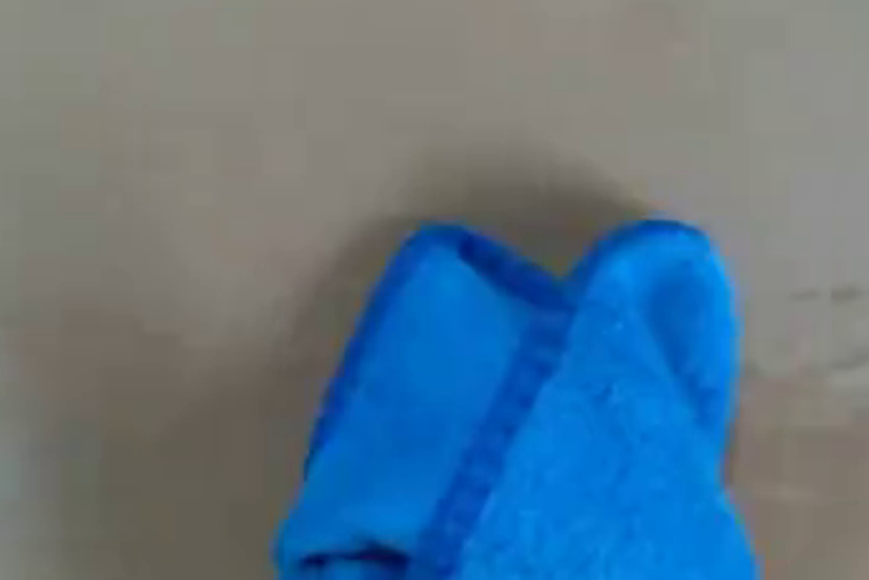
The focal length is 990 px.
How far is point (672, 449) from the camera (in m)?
0.143
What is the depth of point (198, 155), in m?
0.144
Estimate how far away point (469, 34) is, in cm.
14.1
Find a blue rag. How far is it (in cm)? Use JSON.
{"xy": [513, 510], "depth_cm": 13.3}
